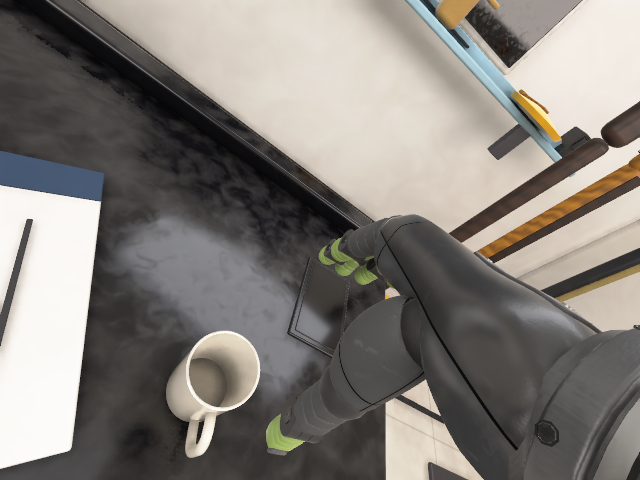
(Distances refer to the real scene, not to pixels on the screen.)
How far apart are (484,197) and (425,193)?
424 mm

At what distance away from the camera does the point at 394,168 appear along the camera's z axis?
213.5 centimetres

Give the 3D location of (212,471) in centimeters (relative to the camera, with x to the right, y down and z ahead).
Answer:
(-12.9, 27.7, 34.8)

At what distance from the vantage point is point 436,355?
0.077 m

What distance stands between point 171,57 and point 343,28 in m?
1.134

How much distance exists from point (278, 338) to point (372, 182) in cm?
190.1

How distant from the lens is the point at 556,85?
1655mm

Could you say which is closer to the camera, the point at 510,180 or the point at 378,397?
the point at 378,397

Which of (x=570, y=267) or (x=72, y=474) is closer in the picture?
(x=72, y=474)

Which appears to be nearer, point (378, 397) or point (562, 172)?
point (378, 397)

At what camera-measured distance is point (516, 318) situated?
69 mm

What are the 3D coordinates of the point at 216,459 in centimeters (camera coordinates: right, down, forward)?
(-12.7, 27.0, 35.7)

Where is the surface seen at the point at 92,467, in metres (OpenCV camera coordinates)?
(-0.230, 0.230, 0.293)

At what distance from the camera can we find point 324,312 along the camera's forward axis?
58.5cm

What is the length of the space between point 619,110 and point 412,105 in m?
1.163

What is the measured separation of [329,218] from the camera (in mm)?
783

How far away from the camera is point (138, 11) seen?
1765 mm

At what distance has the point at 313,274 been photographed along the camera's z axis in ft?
2.059

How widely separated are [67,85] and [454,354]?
749 millimetres

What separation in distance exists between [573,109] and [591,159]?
1332 mm

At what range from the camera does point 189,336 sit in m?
0.417

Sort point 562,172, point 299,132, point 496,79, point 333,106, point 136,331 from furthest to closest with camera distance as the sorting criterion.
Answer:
point 299,132 → point 333,106 → point 496,79 → point 562,172 → point 136,331

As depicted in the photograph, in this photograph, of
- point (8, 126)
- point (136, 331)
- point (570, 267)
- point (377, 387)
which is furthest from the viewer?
point (570, 267)
